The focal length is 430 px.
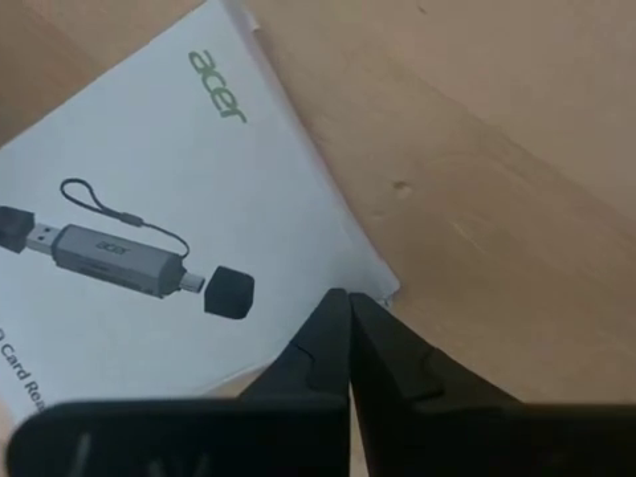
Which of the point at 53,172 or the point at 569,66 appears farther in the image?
the point at 53,172

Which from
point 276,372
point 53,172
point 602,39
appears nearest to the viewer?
point 276,372

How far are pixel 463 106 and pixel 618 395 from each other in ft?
0.24

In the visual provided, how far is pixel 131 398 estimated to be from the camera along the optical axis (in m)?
0.11

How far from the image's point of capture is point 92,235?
4.28 inches

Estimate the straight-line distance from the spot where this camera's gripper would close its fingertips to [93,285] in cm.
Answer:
6.9

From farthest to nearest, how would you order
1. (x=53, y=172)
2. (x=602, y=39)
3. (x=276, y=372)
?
(x=53, y=172) > (x=602, y=39) > (x=276, y=372)

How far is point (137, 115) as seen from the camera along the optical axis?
0.344 feet

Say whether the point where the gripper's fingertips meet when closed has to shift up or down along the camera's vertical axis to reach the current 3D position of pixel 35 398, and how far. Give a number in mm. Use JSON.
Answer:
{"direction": "down", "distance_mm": 27}

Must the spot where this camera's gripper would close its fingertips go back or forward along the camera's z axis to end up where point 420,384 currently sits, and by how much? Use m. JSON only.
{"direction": "back", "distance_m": 0.049}

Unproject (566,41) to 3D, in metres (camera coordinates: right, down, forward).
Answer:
(0.052, -0.041, 0.088)

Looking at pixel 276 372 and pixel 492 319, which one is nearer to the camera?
pixel 276 372

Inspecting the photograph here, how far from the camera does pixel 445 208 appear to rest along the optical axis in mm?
99

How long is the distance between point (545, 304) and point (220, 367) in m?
0.08

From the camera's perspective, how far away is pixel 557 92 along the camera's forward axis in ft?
0.29

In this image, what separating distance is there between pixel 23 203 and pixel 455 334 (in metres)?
0.12

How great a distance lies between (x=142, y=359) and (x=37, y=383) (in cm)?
3.4

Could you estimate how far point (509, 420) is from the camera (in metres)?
0.04

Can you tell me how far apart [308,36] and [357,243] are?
0.05 m

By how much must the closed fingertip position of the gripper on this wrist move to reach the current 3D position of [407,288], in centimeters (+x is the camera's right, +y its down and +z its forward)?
(1.1, -0.6, -0.6)

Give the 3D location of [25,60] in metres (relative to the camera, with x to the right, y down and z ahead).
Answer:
(-0.085, -0.052, 0.124)

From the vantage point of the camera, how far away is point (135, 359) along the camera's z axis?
0.367 feet

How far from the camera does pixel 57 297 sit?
11.3 cm

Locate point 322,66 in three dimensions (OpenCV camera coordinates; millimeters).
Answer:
(1, -41, 102)

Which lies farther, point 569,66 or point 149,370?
point 149,370

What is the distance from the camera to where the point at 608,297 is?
9.2cm
